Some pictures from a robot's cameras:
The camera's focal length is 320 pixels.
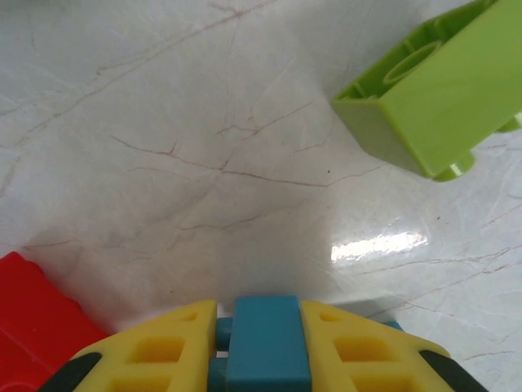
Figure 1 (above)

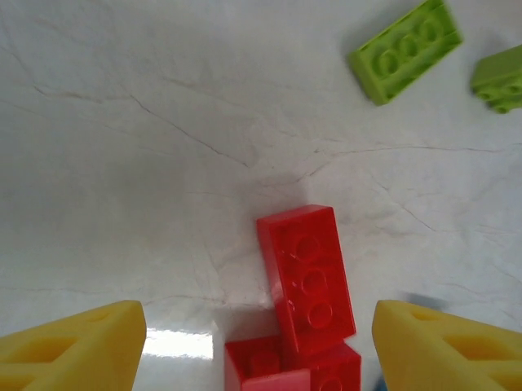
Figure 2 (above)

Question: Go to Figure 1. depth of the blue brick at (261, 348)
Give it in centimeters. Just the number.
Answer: 7.2

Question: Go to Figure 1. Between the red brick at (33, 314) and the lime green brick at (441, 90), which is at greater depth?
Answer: red brick

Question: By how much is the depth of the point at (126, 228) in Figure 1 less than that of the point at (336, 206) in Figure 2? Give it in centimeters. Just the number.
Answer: 7.9

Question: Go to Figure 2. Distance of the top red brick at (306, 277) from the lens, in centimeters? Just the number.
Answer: 14.4

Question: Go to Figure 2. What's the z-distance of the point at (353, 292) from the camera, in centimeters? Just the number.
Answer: 17.8

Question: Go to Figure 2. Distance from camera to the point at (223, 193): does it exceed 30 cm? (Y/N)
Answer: N

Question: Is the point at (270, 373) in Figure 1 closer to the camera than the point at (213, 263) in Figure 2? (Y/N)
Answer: Y

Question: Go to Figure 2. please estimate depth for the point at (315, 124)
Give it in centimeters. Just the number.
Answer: 16.6

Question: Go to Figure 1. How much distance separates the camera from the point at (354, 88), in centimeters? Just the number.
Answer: 8.4

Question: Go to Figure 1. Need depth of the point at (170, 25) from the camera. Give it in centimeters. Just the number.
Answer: 7.9

